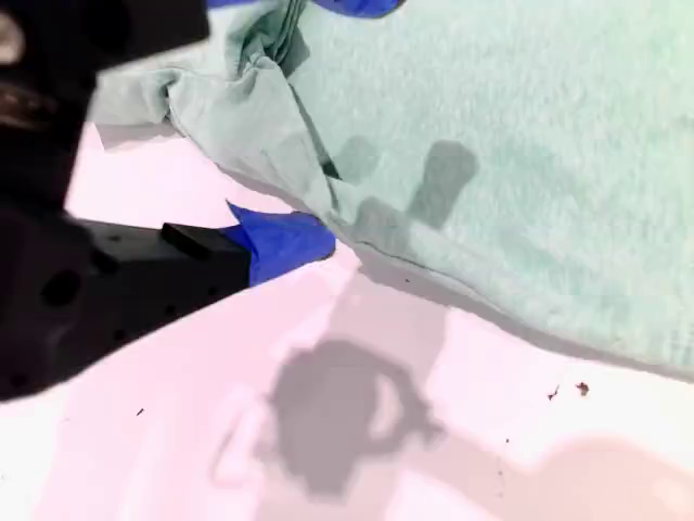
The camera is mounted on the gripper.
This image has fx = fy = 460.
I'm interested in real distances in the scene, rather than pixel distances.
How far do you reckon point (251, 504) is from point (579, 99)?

170 mm

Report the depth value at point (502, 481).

120 mm

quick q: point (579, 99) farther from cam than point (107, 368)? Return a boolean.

false

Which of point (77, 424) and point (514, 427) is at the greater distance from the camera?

point (77, 424)

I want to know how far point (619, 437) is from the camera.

110 mm

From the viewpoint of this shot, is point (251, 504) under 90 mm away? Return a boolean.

false

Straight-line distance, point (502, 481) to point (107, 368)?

183 mm

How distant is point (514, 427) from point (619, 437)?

24 mm

